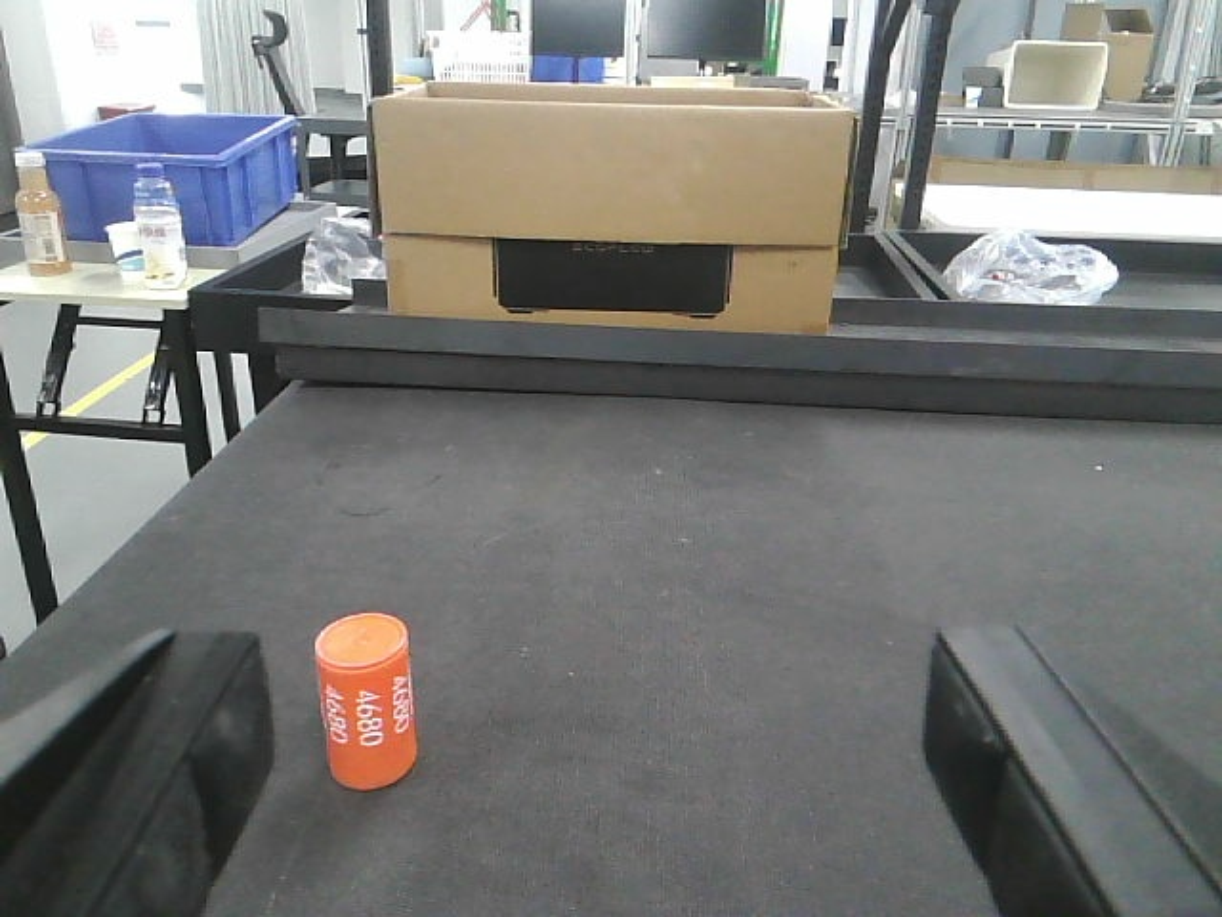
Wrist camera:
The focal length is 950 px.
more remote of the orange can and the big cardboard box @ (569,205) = The big cardboard box
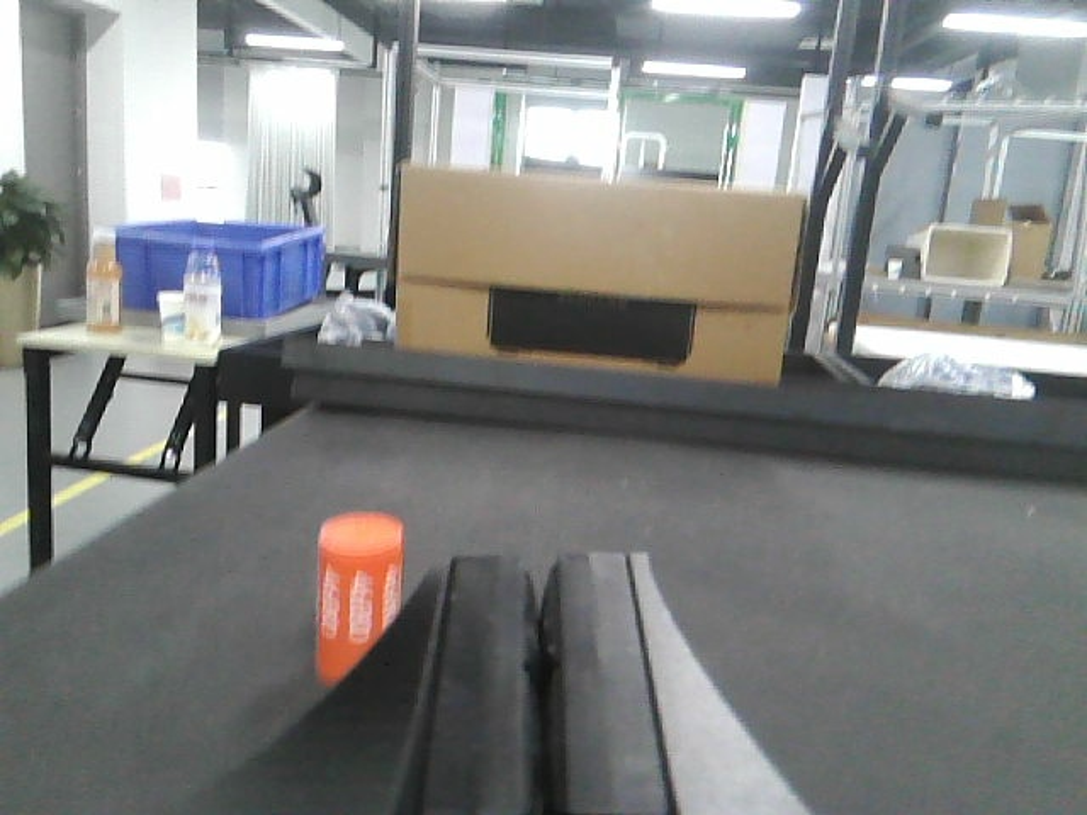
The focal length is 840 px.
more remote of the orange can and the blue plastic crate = The blue plastic crate
